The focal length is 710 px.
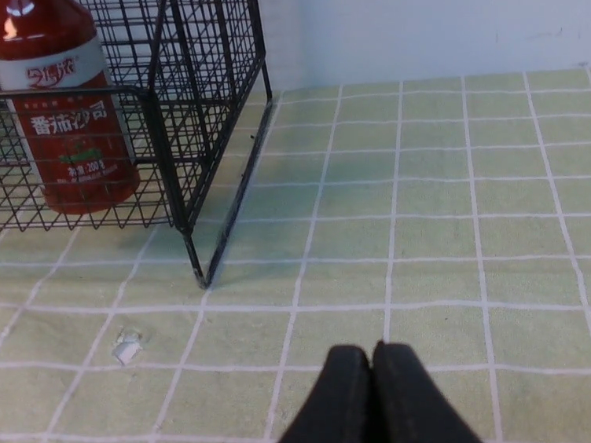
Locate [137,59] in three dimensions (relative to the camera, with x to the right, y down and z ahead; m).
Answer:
(-0.138, -0.142, 0.630)

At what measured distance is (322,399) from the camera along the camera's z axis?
0.09m

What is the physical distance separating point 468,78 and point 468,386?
35.5 centimetres

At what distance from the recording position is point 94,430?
1.079 ft

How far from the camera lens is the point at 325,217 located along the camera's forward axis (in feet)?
1.49

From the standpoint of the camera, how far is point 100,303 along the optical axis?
1.328 ft

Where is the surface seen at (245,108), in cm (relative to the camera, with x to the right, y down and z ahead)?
(-4.2, -9.6, 59.9)

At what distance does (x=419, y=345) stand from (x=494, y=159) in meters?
0.19

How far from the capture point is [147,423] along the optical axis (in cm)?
32.8

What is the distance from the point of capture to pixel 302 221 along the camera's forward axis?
45.0cm

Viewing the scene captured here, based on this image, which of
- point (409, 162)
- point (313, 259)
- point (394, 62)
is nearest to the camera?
point (313, 259)

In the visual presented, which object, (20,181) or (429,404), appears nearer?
(429,404)

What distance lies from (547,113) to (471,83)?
83 millimetres

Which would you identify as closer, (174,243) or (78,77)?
(78,77)

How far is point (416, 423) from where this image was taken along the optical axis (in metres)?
0.08

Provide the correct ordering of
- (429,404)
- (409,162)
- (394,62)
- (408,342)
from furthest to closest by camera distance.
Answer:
(394,62)
(409,162)
(408,342)
(429,404)

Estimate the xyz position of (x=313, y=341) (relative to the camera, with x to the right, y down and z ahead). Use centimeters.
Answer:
(0.9, 6.0, 36.0)

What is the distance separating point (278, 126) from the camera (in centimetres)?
57.2

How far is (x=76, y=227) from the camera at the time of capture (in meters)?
0.47

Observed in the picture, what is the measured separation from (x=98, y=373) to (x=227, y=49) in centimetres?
25.2

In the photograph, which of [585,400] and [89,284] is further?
[89,284]

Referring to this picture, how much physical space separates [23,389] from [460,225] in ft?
0.84

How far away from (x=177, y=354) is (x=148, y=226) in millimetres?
124
